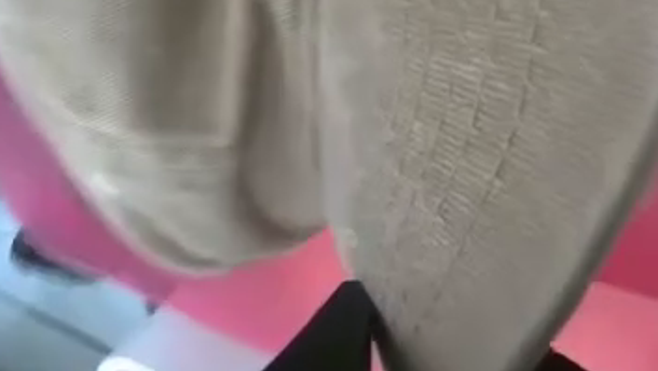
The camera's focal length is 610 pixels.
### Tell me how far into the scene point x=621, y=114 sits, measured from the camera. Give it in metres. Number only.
0.072

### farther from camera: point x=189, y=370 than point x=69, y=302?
No.

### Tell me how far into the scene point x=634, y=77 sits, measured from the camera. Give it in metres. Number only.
0.072

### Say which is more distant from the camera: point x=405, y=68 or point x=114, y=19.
point x=114, y=19

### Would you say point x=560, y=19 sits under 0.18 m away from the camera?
Yes.

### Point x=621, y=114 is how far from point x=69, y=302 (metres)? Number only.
2.759

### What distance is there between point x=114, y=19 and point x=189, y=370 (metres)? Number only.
0.172

